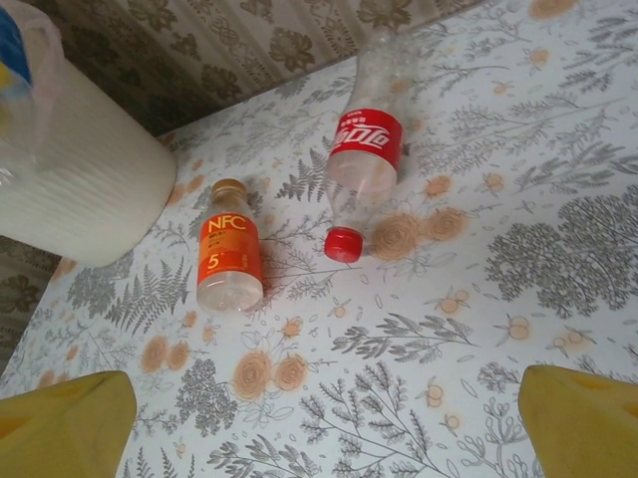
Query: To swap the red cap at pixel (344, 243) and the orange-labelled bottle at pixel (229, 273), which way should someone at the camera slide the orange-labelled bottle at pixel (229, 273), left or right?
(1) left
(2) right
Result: 2
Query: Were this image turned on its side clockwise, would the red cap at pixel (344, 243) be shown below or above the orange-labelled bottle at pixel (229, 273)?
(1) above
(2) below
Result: 2
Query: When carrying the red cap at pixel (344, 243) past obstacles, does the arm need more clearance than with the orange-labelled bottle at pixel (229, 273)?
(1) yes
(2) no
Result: 2
